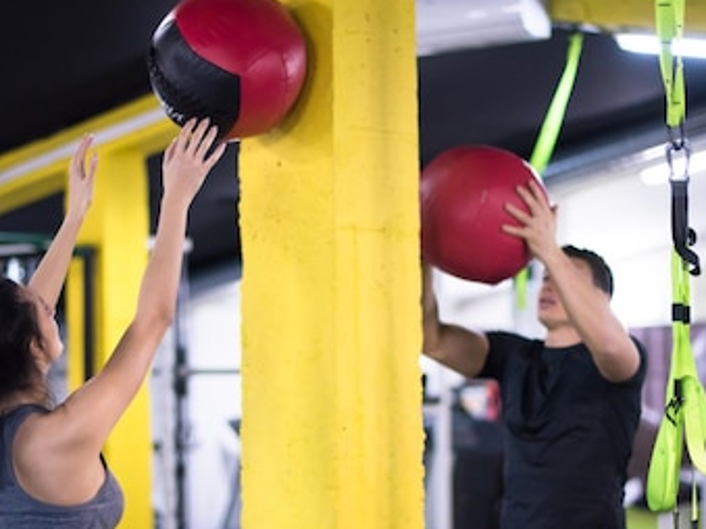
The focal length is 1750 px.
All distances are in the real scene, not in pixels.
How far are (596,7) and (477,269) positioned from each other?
153 inches

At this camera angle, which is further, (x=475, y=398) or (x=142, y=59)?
(x=475, y=398)

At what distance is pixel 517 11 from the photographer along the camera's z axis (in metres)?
7.29

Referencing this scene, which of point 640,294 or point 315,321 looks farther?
point 640,294

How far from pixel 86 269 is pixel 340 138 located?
479 centimetres

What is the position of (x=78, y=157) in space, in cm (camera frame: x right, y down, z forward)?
(-52, -20, 330)

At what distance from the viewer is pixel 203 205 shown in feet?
39.8

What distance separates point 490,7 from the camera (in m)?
7.32

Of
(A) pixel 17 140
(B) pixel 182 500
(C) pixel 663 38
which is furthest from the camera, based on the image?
(A) pixel 17 140

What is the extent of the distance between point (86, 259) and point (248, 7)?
492 centimetres

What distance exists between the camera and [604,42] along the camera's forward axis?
29.6 feet

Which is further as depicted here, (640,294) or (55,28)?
(640,294)

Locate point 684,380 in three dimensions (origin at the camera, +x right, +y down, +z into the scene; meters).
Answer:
(0.69, 0.24, 3.70)

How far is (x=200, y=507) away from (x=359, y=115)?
1210 cm

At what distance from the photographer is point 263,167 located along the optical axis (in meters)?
4.28

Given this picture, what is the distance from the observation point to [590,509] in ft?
12.9

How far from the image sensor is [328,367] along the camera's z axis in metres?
4.13

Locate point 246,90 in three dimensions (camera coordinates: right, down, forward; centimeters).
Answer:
(-24, -39, 393)

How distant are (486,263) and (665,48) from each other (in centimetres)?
62

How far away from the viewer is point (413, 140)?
173 inches

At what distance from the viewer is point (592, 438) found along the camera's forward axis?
3980 millimetres

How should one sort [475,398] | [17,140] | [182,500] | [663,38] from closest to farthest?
1. [663,38]
2. [182,500]
3. [17,140]
4. [475,398]

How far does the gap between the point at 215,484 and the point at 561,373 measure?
1224 centimetres
